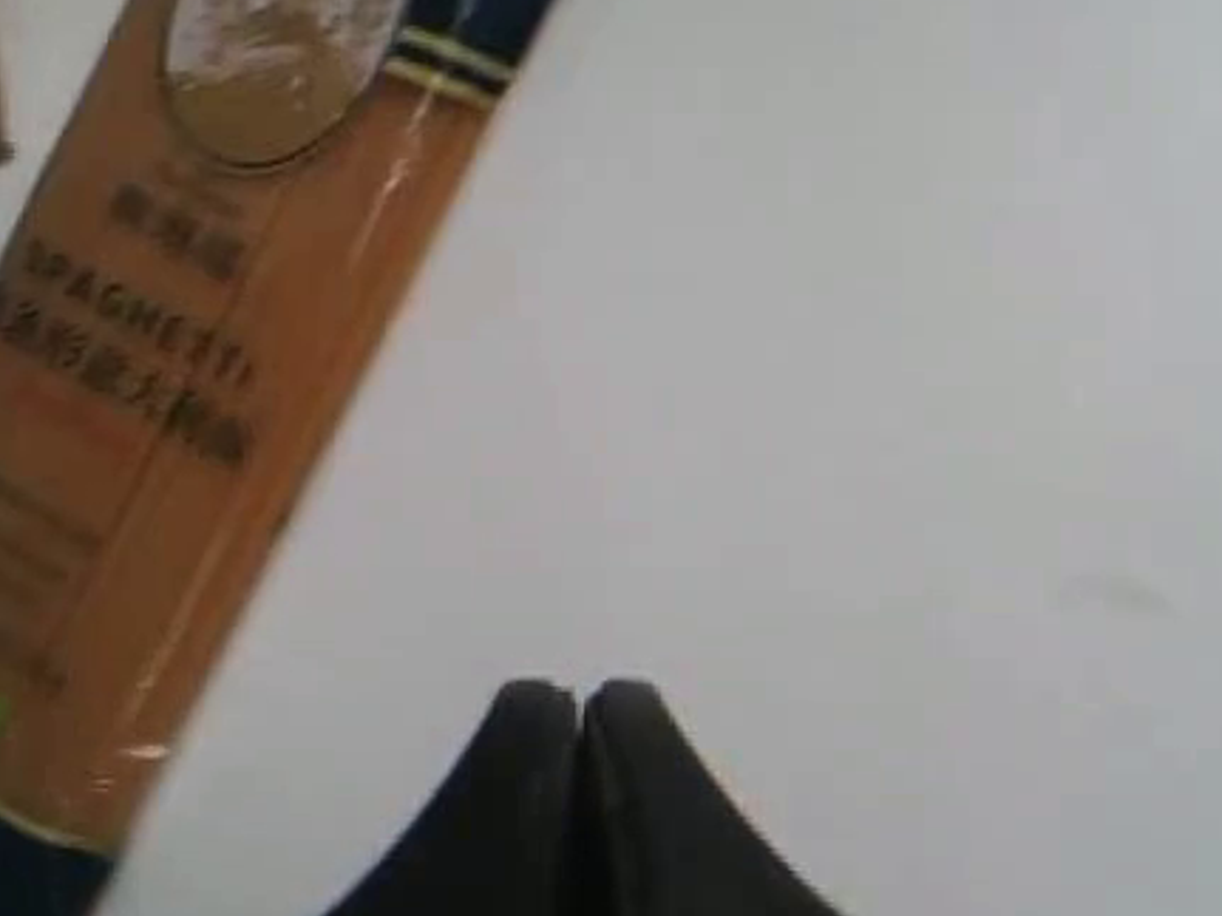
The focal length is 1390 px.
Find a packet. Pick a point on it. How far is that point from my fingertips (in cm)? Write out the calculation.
Where the fingertips would meet: at (576, 854), depth ≈ 12.0 cm
Packet: at (307, 69), depth ≈ 29.7 cm
Ahead = object depth − fingertip depth = 29.7 − 12.0 = 17.7 cm
Right of the fingertips ≈ -5.5 cm
Down from the fingertips ≈ -11.7 cm
Distance = √(ahead² + right² + down²) = √(17.7² + (-5.5)² + (-11.7)²) = 21.9 cm
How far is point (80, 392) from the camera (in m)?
0.30
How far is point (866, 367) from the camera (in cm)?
28.4
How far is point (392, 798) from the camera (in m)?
0.30
